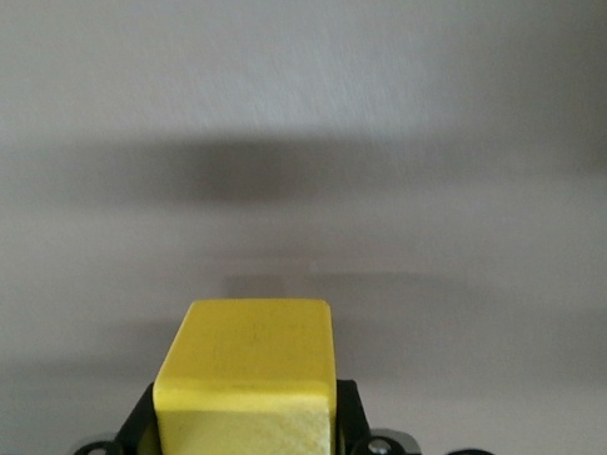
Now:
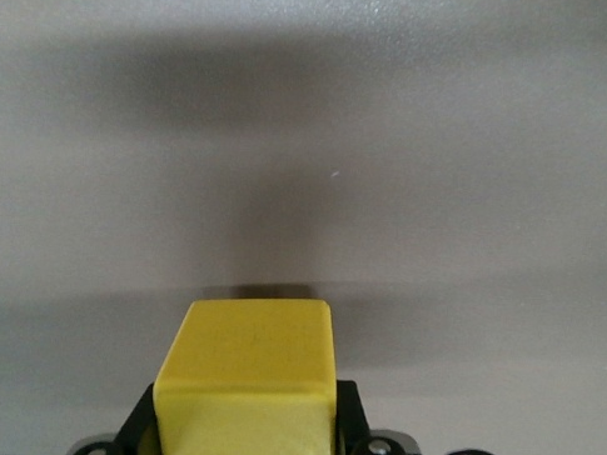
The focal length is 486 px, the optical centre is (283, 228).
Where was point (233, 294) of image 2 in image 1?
hidden
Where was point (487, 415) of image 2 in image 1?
out of view
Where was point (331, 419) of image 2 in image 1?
on the gripper
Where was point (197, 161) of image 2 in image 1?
[191, 233]
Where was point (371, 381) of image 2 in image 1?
hidden
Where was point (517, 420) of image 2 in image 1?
out of view
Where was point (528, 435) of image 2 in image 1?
out of view
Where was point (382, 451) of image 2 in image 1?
on the gripper
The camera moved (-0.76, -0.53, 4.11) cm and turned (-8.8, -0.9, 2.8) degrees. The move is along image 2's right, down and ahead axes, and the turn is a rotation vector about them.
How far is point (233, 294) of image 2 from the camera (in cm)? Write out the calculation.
Same point in image 1: hidden, so can't triangulate
Depth by eye ≈ 18.7 cm
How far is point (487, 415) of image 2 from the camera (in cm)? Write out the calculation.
Same point in image 1: out of view, so can't triangulate
Depth by eye ≈ 20.2 cm
